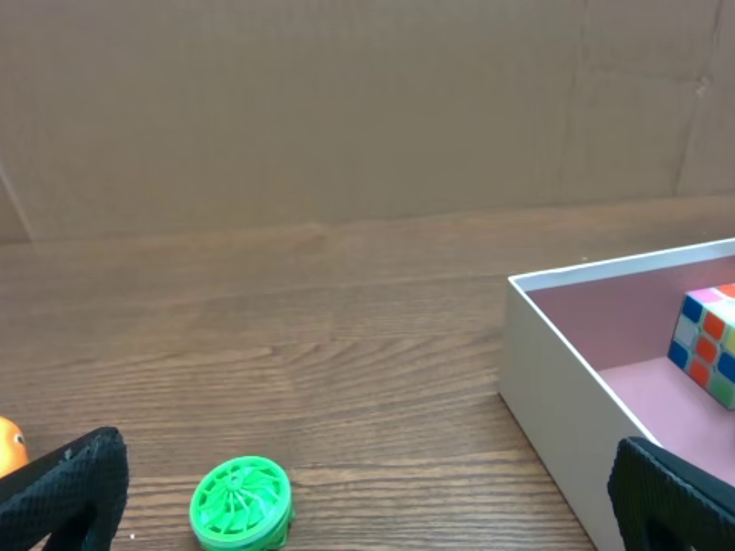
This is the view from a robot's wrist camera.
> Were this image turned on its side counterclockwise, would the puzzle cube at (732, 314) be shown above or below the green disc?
above
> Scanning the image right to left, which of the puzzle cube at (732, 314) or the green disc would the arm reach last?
the green disc
